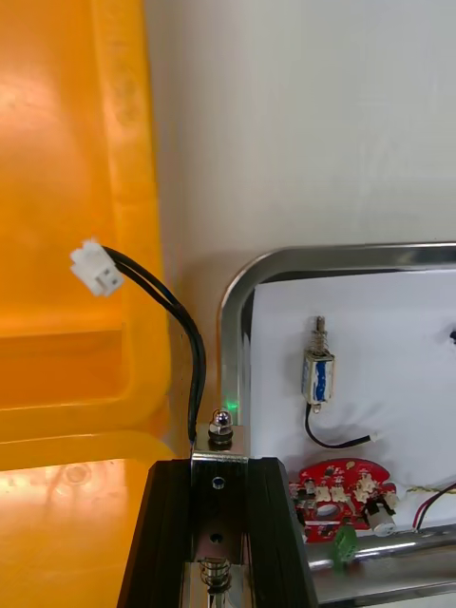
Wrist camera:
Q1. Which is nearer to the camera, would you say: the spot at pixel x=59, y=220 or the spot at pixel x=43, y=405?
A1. the spot at pixel x=43, y=405

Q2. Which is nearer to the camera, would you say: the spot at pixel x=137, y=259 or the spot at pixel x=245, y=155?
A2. the spot at pixel x=137, y=259

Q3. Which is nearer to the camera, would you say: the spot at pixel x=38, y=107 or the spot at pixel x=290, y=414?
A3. the spot at pixel x=38, y=107

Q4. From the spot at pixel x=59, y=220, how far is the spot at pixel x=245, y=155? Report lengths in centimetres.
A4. 10.3 centimeters

